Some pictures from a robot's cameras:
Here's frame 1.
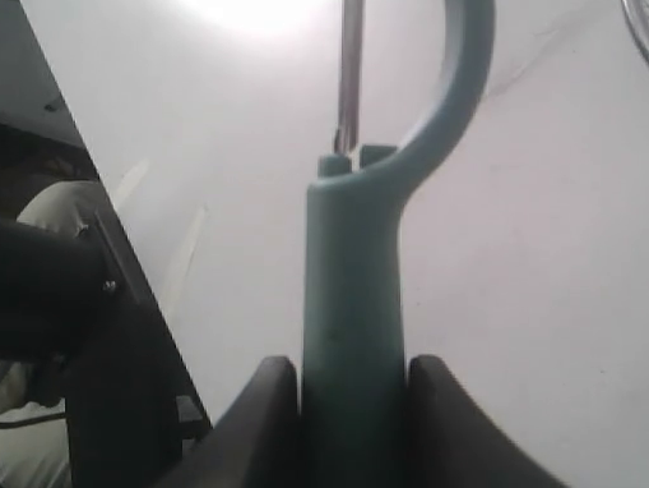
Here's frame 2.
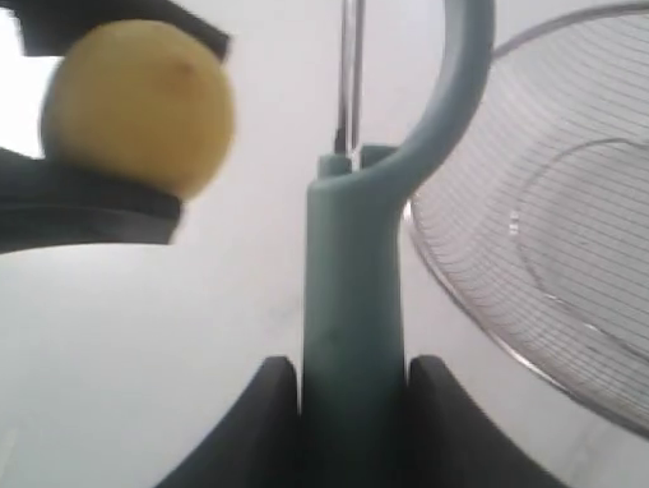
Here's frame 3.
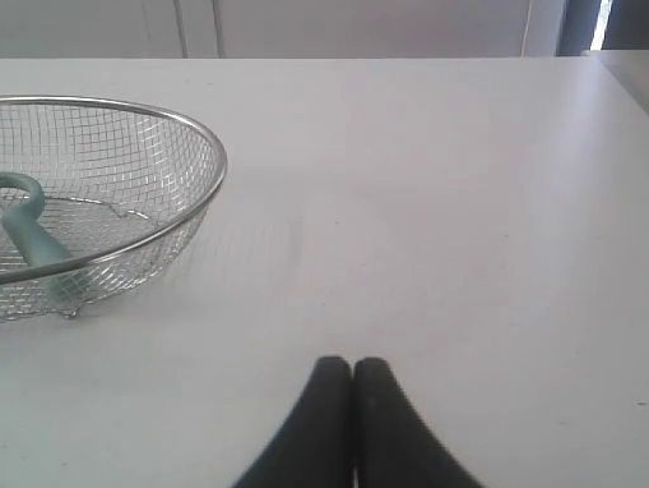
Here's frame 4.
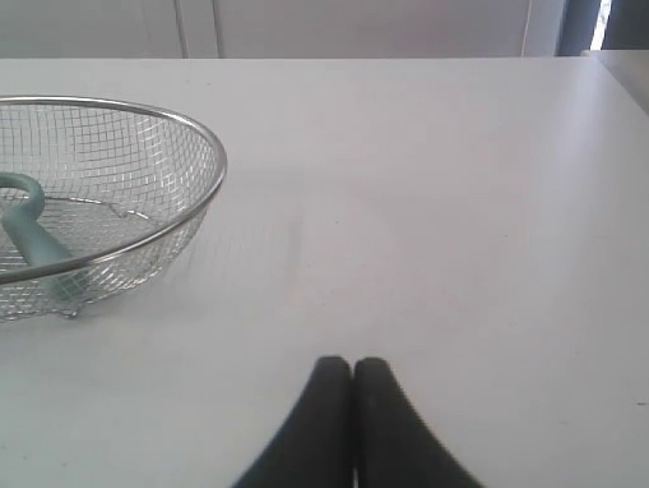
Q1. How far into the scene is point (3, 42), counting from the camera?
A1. 95.0 centimeters.

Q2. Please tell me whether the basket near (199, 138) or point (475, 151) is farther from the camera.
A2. Point (475, 151).

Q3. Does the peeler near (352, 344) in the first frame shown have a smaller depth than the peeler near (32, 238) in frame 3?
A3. Yes.

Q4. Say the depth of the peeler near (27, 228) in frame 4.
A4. 40.5 centimeters.

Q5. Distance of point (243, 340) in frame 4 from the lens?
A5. 35.2 centimeters.

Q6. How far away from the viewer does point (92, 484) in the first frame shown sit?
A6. 42.9 centimeters.

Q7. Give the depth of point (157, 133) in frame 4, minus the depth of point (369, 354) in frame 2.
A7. 34.1 centimeters.

